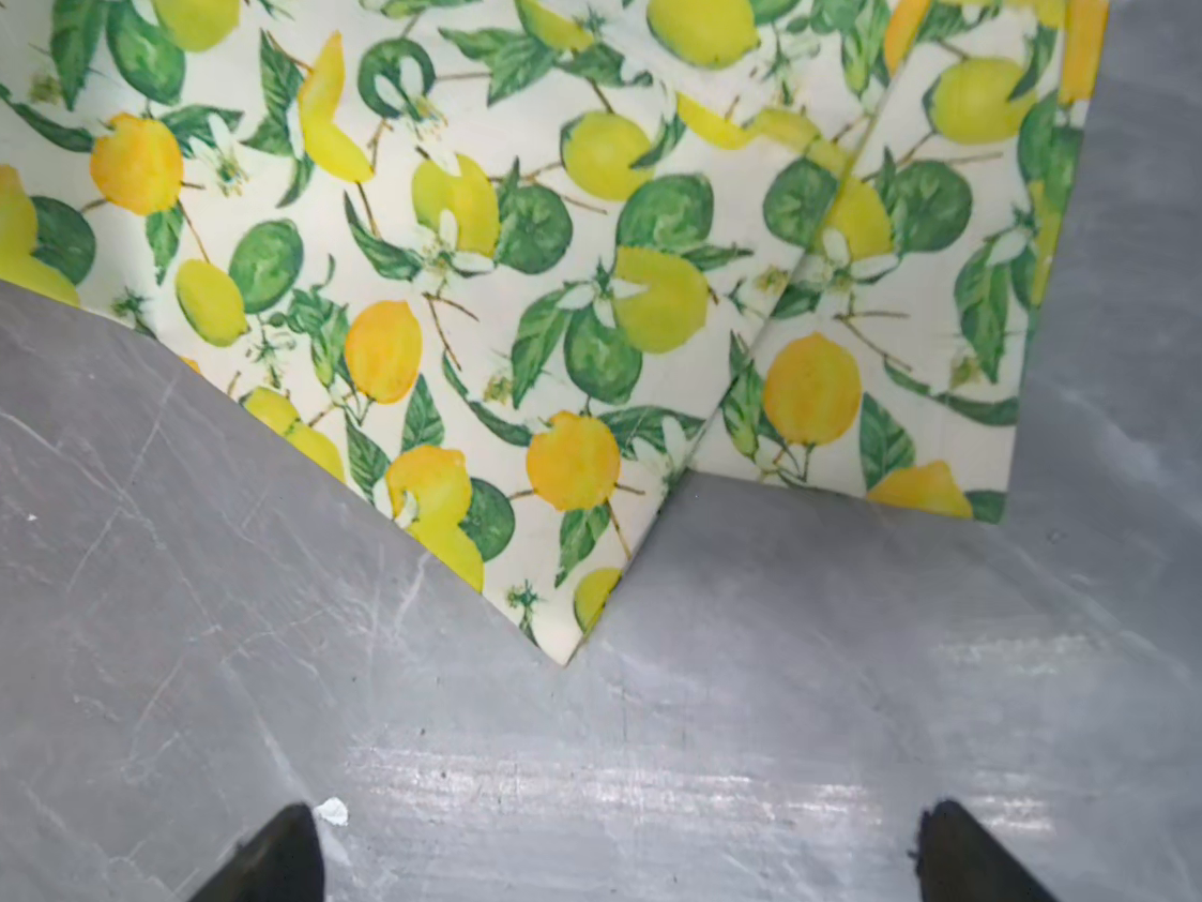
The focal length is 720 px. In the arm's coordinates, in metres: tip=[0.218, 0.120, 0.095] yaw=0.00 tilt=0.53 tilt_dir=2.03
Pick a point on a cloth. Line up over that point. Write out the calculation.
Cloth: at (553, 135)
Going straight down, the gripper lands at: (700, 652)
Error right in the picture ≈ -0.032 m
Error up in the picture ≈ 0.117 m
Picture right, in the arm's axes = (cos(yaw), sin(yaw)) = (cos(0.00), sin(0.00)) = (1.000, 0.000)
Picture up, in the arm's axes = (-sin(yaw), cos(yaw)) = (0.000, 1.000)
Move = error right * picture right + error up * picture up = -0.032 * (1.000, 0.000) + 0.117 * (0.000, 1.000) = (-0.032, 0.117) m
New position = tip + move = (0.218, 0.120) + (-0.032, 0.117) = (0.186, 0.237) m
Distance to move = sqrt((-0.032)^2 + 0.117^2) = 0.121 m
Lined up before moving (within 0.02 m)? 0.121 >= 0.02, so no
